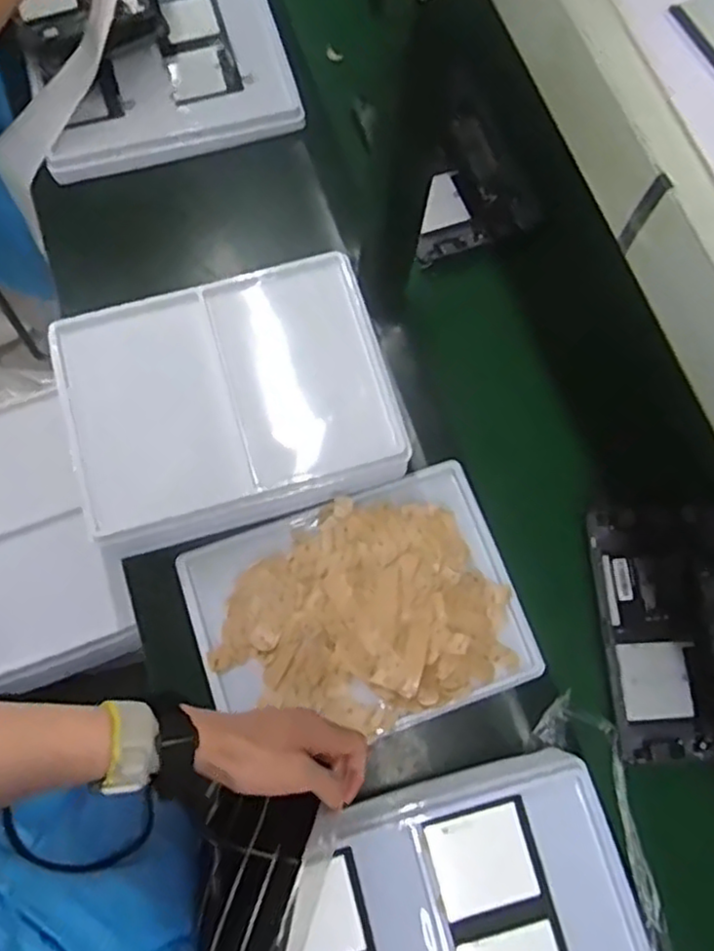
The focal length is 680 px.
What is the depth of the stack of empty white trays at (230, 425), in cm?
73.8
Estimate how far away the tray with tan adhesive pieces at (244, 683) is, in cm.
70.3
